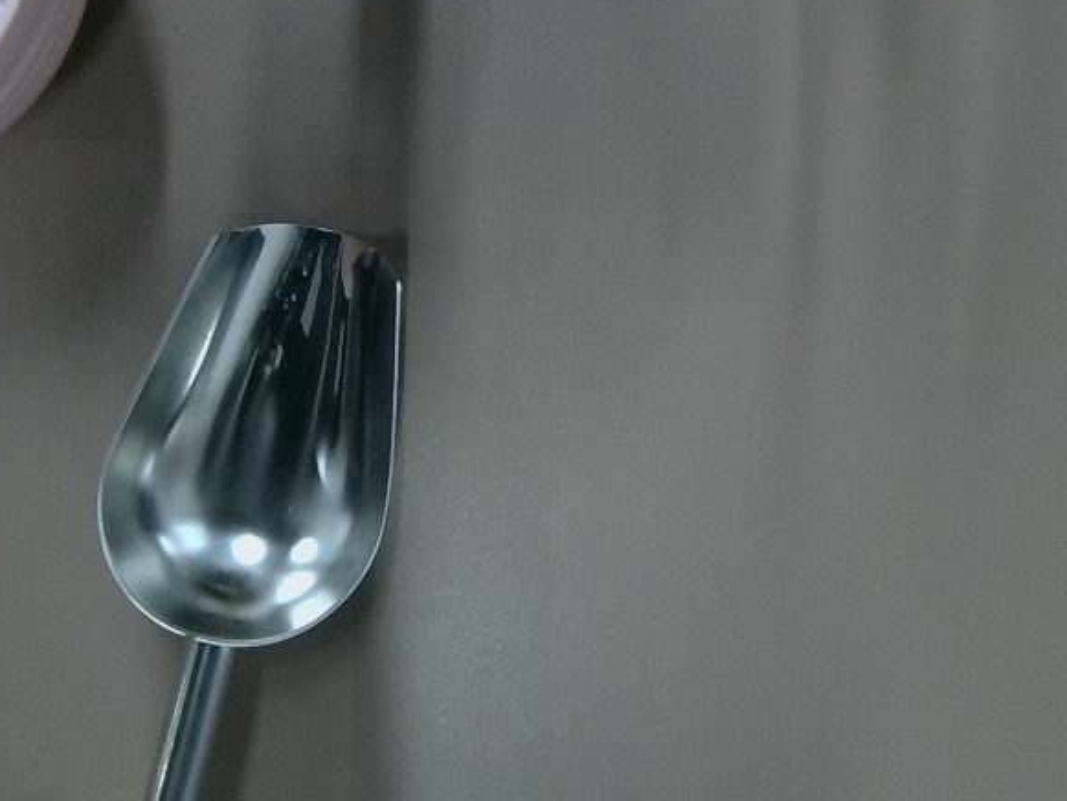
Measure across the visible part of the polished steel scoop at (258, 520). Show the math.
True span ≈ 9.9 cm
Edges: (108, 454), (368, 569)
Apparent span = √((368 - 108)² + (569 - 454)²) = 284 px
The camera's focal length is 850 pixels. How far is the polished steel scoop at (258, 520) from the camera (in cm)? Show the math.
Depth = focal length · true span / apparent span = 850 · 9.9 / 284 = 29.6 cm
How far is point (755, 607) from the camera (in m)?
0.332
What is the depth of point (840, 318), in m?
0.323
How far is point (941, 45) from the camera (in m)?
0.315
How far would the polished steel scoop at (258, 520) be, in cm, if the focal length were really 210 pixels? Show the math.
Depth = focal length · true span / apparent span = 210 · 9.9 / 284 = 7.3 cm
